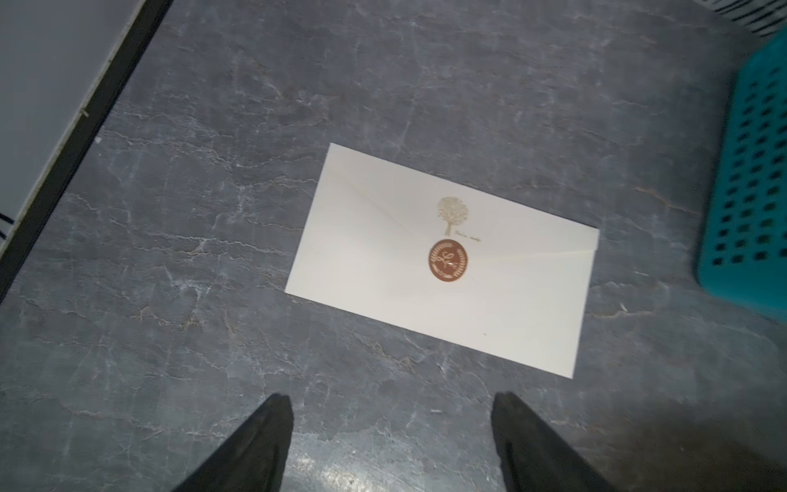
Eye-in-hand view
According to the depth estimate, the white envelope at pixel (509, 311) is 20.8 centimeters from the camera.
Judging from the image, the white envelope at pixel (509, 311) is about 21.9 centimeters long.
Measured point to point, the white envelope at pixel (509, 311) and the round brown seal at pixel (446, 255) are 6.2 centimeters apart.
